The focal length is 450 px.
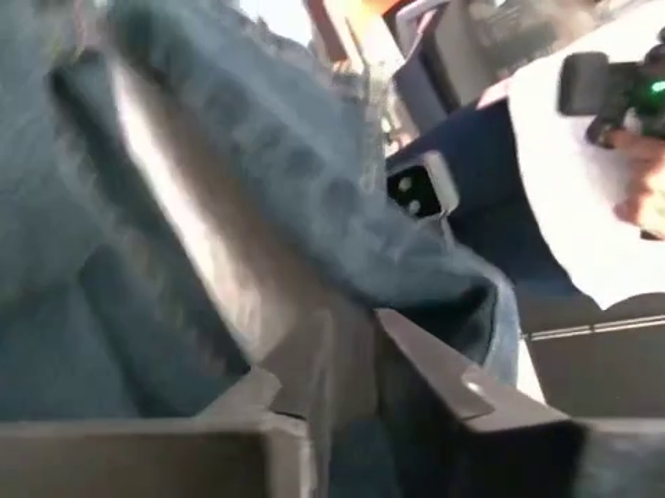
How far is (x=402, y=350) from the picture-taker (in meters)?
0.081

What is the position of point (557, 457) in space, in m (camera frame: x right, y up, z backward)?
(0.019, -0.018, -0.039)

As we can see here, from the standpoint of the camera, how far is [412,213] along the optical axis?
0.343 metres

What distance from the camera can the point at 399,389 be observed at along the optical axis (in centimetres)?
8.3

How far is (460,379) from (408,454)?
0.021m

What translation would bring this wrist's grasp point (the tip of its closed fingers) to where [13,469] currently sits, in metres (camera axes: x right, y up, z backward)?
(-0.031, 0.002, 0.075)

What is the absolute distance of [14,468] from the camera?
0.114ft

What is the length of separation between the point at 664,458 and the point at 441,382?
34 millimetres

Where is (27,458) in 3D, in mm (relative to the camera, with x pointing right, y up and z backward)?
(-25, -17, -34)

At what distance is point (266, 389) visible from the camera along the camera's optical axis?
0.216 feet

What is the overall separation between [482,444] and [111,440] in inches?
1.58

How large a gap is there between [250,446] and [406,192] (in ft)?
1.043

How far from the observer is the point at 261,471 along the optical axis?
3.6cm

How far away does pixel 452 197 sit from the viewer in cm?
34.3

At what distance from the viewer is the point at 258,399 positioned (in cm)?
6.3

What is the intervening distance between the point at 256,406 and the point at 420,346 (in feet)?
0.114

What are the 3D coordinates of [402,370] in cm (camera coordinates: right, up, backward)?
(1.2, -2.2, -8.1)

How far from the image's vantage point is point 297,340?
85mm

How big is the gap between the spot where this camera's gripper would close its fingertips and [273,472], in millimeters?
74

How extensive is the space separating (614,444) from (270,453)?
2.7 centimetres
